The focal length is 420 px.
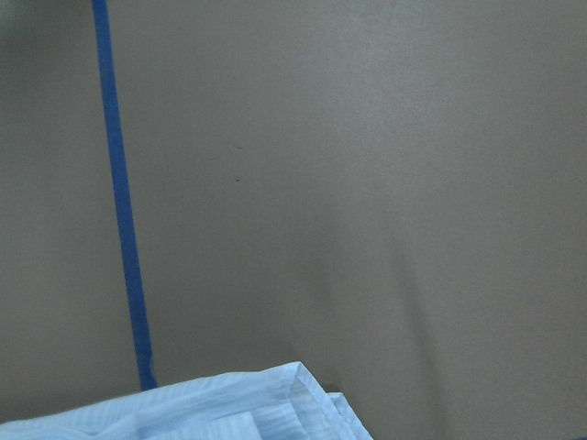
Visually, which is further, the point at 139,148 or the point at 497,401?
the point at 139,148

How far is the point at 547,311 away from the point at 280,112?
0.646 feet

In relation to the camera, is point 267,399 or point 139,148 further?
point 139,148

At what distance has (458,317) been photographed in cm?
24.3

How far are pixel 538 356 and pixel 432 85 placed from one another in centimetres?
17.2

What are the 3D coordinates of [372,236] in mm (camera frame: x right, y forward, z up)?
(47, 254, -10)

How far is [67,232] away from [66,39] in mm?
135

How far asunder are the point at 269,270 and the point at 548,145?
185mm

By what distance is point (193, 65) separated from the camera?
0.281 m

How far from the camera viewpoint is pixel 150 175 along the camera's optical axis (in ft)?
0.886

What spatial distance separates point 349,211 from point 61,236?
0.181 metres

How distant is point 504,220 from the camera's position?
25.1cm

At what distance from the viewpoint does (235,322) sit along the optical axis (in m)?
0.251

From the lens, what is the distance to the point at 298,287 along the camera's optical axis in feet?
0.827

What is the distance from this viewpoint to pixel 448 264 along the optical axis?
24.8 centimetres

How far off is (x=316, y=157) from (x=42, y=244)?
0.595ft

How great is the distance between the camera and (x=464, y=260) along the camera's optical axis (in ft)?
0.814

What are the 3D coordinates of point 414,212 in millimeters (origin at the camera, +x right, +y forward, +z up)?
(72, 255, 4)

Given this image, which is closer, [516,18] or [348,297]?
[348,297]

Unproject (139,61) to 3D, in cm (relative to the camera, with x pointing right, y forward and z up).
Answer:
(-10.4, 28.4, 10.5)

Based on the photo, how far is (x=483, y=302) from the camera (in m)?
0.243
